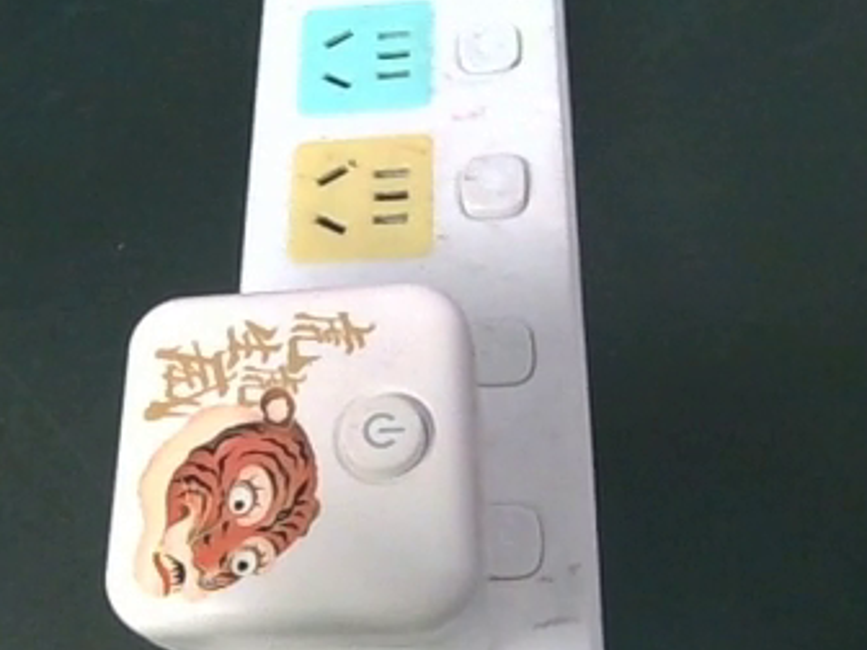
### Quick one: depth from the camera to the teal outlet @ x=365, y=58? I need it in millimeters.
253 millimeters

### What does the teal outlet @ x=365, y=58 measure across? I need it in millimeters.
33 millimeters

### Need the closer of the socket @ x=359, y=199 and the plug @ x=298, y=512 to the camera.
the plug

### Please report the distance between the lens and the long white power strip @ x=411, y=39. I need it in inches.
9.9 inches

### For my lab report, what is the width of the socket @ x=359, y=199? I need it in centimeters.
3.4 centimeters

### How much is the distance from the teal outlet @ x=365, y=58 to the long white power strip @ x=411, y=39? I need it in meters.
0.012 meters

